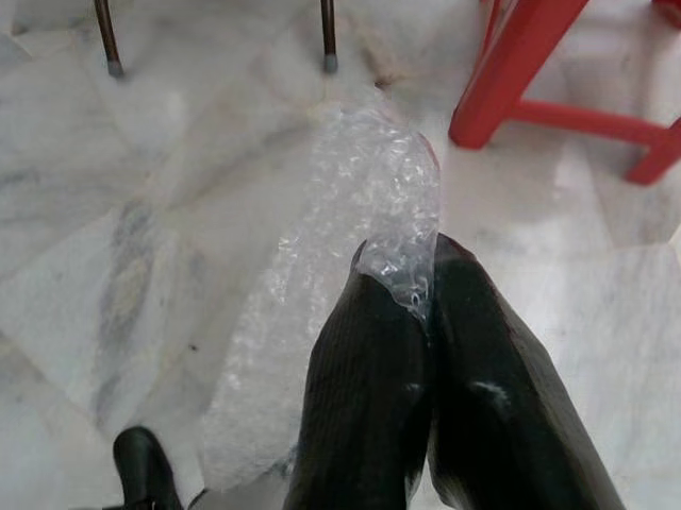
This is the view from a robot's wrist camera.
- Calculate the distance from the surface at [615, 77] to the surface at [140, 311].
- Approx. 0.948 m
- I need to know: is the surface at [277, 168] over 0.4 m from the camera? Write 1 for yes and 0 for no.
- 1
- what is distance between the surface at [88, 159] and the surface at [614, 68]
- Approx. 1.004 m
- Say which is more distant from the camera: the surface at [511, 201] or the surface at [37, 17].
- The surface at [37, 17]
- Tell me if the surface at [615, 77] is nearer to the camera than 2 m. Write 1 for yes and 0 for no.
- 1
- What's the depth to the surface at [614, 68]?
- Approx. 0.804 m
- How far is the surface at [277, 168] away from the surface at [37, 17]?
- Approx. 0.624 m
